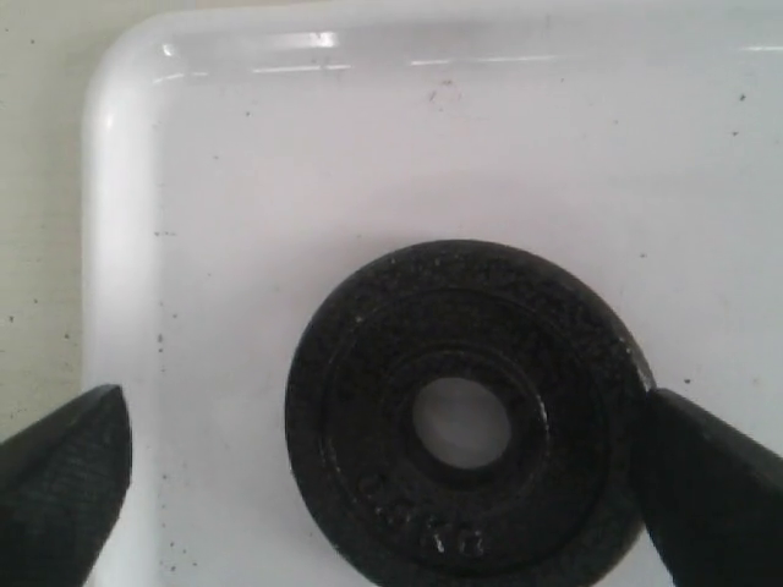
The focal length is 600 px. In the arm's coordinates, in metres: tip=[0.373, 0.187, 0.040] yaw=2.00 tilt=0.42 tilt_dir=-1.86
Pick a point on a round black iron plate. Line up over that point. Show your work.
Round black iron plate: pixel (485, 312)
Where the gripper would land: (421, 388)
Offset right in the image ≈ 0.015 m
Offset up in the image ≈ 0.020 m
Image right, in the arm's axes = (cos(yaw), sin(yaw)) = (cos(2.00), sin(2.00)) = (-0.416, 0.909)
Image up, in the arm's axes = (-sin(yaw), cos(yaw)) = (-0.909, -0.416)
Move = offset right × image right + offset up × image up = 0.015 × (-0.416, 0.909) + 0.020 × (-0.909, -0.416) = (-0.024, 0.005) m
New position = tip + move = (0.373, 0.187) + (-0.024, 0.005) = (0.349, 0.192) m
Length of the move = √((-0.024)² + 0.005²) = 0.025 m
Lined up to begin with (within 0.02 m)? 0.025 ≥ 0.02, so no
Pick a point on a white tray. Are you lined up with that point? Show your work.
White tray: pixel (270, 147)
Where the gripper would land: (421, 388)
Offset right in the image ≈ -0.047 m
Offset up in the image ≈ 0.060 m
Image right, in the arm's axes = (cos(yaw), sin(yaw)) = (cos(2.00), sin(2.00)) = (-0.416, 0.909)
Image up, in the arm's axes = (-sin(yaw), cos(yaw)) = (-0.909, -0.416)
Move = offset right × image right + offset up × image up = -0.047 × (-0.416, 0.909) + 0.060 × (-0.909, -0.416) = (-0.035, -0.068) m
New position = tip + move = (0.373, 0.187) + (-0.035, -0.068) = (0.338, 0.119) m
Length of the move = √((-0.035)² + (-0.068)²) = 0.076 m
Lined up (within 0.02 m)? 0.076 ≥ 0.02, so no
